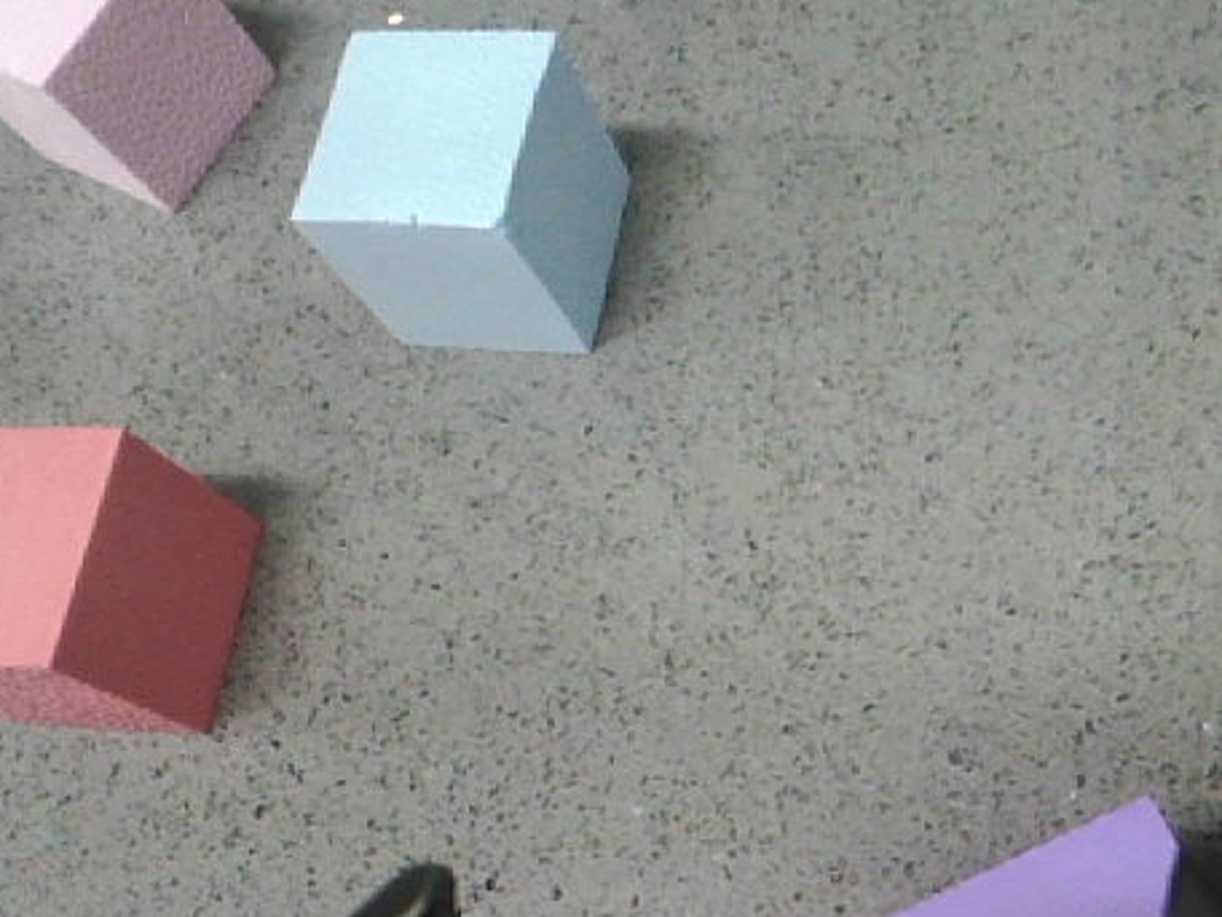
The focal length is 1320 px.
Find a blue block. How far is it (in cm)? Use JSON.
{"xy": [462, 194], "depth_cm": 32.4}
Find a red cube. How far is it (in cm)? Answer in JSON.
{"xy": [105, 559], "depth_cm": 31.9}
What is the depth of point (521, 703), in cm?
34.4
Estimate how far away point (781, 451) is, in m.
0.356
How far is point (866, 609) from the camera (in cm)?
33.5
